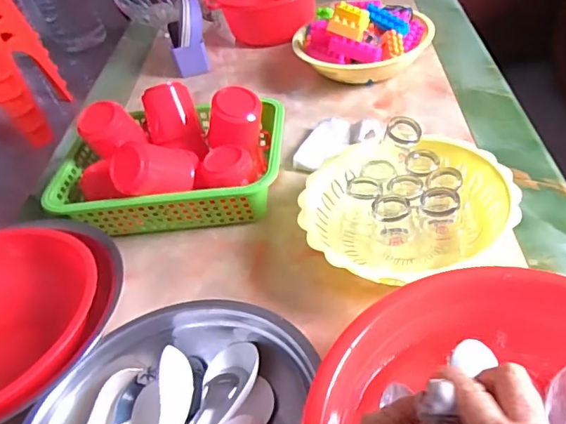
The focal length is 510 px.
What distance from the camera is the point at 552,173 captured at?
2.150 ft

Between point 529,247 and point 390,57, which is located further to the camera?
point 390,57

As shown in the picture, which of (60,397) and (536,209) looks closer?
(60,397)

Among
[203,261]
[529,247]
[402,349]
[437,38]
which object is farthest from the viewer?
[437,38]

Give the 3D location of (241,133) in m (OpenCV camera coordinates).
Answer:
(-0.052, -0.105, 0.698)

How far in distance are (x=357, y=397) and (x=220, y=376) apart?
6.05 inches

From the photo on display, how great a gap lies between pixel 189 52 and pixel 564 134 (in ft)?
3.917

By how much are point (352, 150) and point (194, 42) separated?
51.0cm

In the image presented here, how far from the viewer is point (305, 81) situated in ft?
3.179

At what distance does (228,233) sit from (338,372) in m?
0.333

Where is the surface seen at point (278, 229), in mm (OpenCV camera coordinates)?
(-4, 24, 675)

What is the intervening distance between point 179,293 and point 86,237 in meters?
0.122

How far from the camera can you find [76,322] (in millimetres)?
539

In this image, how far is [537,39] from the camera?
1.608 m

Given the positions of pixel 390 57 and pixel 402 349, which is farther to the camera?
pixel 390 57

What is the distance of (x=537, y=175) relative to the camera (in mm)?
656

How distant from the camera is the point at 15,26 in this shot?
1.989 m

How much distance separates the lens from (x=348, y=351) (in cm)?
41.8

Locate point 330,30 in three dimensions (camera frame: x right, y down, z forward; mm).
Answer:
(83, -308, 872)

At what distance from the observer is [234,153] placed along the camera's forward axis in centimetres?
68.6

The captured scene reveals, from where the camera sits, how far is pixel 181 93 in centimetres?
76.3

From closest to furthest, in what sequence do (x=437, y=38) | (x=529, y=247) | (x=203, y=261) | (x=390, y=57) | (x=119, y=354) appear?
(x=119, y=354) → (x=529, y=247) → (x=203, y=261) → (x=390, y=57) → (x=437, y=38)

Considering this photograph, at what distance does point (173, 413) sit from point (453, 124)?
57.2 centimetres
